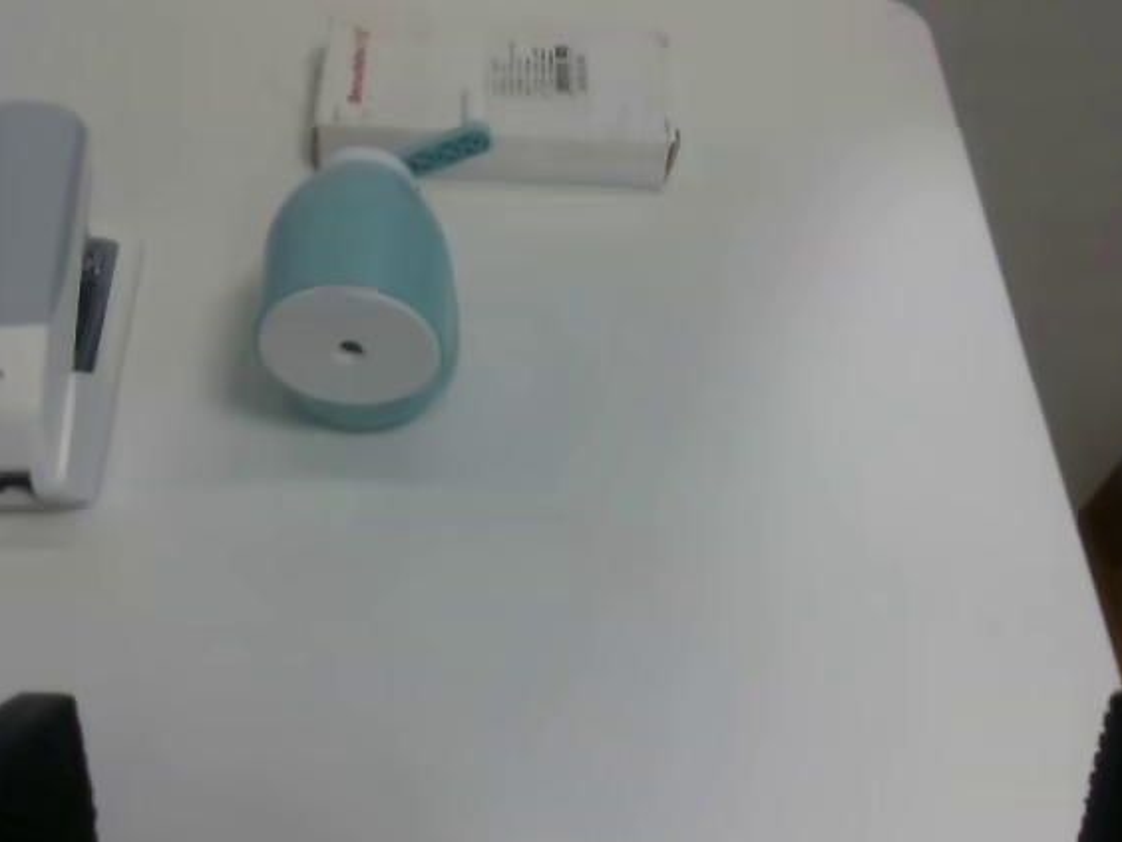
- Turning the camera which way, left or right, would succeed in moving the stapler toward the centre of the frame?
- left
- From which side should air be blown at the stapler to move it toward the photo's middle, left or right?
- left
